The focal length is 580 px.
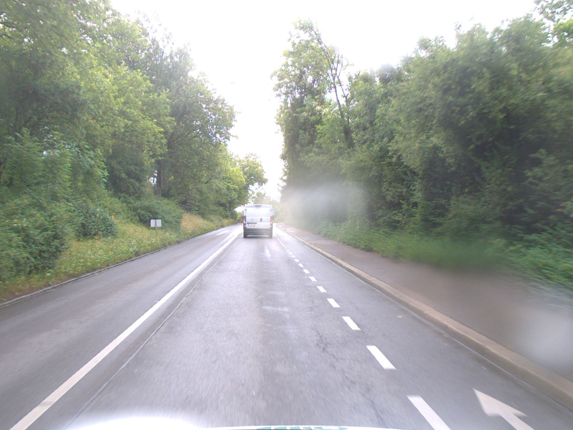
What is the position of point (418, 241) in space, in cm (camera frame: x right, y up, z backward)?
(384, -74, -1700)

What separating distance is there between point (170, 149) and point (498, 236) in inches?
1652

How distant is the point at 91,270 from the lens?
1735 cm

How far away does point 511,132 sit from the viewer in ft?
36.2

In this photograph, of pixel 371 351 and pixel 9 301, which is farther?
pixel 9 301

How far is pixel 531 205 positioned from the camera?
38.7 feet

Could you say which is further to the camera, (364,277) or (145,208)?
(145,208)

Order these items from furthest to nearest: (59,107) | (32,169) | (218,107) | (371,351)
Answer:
(218,107) → (59,107) → (32,169) → (371,351)

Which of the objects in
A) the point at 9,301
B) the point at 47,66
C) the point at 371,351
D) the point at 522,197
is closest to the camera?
the point at 371,351

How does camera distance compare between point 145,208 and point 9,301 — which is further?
point 145,208

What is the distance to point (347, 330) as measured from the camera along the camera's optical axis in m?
7.83

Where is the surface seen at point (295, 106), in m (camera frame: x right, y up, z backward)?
(0.76, 8.56, -47.80)

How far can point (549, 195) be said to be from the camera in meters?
11.0

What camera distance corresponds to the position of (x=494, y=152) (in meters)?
11.9

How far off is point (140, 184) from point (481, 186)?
30.3 metres

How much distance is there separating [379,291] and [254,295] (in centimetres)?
258

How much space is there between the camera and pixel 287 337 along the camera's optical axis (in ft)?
24.4

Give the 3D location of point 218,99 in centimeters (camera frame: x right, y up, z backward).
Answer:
(-602, 973, -5102)

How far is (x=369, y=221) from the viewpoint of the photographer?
26.0 meters

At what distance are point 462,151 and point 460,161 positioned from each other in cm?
151

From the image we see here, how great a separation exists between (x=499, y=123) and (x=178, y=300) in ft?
21.4

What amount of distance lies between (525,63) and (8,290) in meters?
11.0

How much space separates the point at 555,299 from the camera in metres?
8.43
